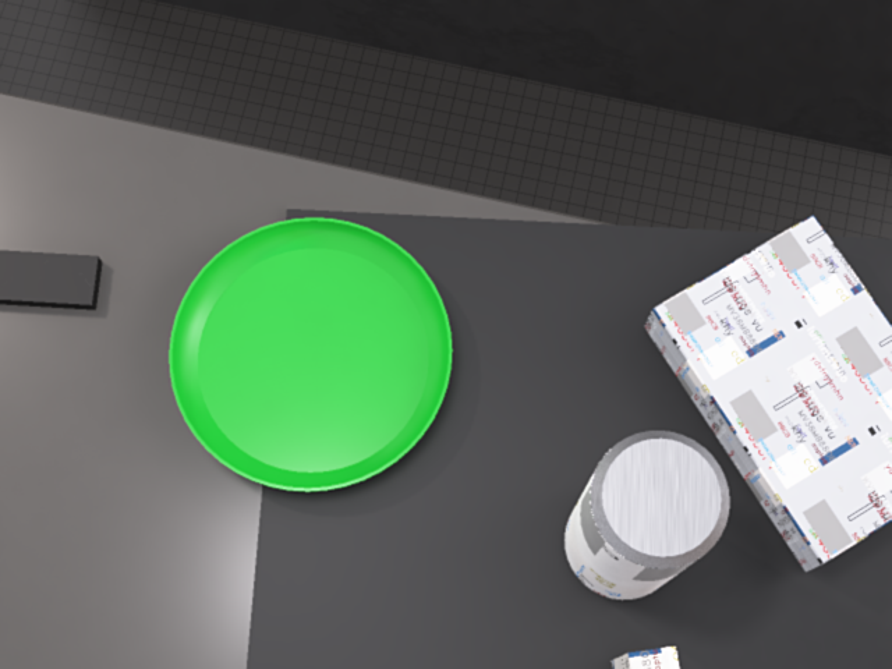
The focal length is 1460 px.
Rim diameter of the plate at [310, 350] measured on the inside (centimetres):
13
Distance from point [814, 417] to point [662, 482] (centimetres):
14
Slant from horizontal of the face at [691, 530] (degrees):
0
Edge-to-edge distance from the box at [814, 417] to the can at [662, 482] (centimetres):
4
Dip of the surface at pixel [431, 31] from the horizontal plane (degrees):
90
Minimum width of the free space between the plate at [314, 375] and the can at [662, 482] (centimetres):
8
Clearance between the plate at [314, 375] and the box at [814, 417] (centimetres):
9
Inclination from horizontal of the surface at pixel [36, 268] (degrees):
0
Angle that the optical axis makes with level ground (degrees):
74
